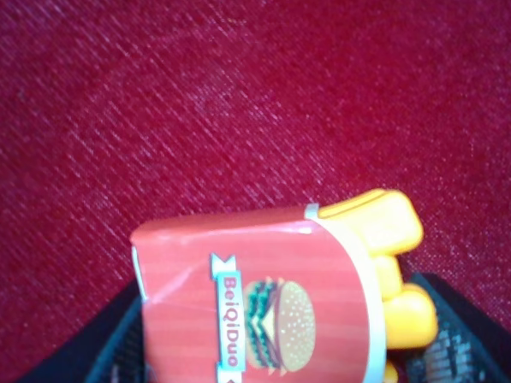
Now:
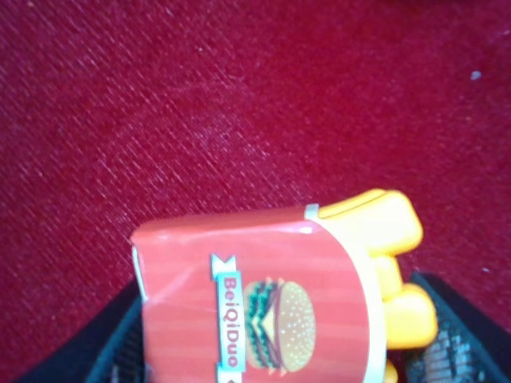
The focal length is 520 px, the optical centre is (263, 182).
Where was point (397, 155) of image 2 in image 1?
[444, 113]
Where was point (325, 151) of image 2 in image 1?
[352, 112]
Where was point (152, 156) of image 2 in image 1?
[136, 124]
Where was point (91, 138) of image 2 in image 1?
[59, 105]
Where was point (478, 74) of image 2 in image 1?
out of view
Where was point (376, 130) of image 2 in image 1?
[417, 82]
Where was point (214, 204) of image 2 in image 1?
[215, 183]
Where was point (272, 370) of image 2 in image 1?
moved
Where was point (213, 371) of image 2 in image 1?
moved
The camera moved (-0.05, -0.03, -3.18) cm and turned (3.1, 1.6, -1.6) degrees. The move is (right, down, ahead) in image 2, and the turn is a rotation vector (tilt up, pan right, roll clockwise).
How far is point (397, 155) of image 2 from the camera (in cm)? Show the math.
In image 1: (444, 113)
Lens distortion: small
With the camera's turn undone = (444, 113) rotated by (-3.1, -1.6, 1.6) degrees = (428, 147)
Parallax in x = 428 - 397 = 31 px
Pixels from centre = 428 - 263 = 165 px
Depth = (focal length × move right - pixels from centre × move ahead) / parallax = (520 × (-0.05) - 165 × (-3.18)) / 31 = (-26 - (-524.7)) / 31 = 498.7 / 31 = 16.1 cm
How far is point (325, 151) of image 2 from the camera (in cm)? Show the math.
In image 1: (352, 112)
Lens distortion: small
With the camera's turn undone = (352, 112) rotated by (-3.1, -1.6, 1.6) degrees = (338, 143)
Parallax in x = 338 - 325 = 13 px
Pixels from centre = 338 - 263 = 75 px
Depth = (focal length × move right - pixels from centre × move ahead) / parallax = (520 × (-0.05) - 75 × (-3.18)) / 13 = (-26 - (-238.5)) / 13 = 212.5 / 13 = 16.3 cm
